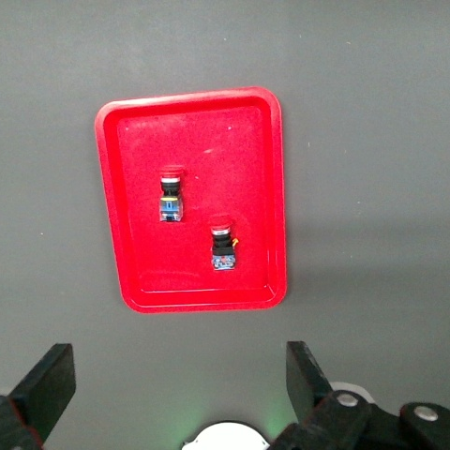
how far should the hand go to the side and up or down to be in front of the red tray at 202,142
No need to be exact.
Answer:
Right by 1 centimetre / up by 16 centimetres
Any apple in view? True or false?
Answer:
False
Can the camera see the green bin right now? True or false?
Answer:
False
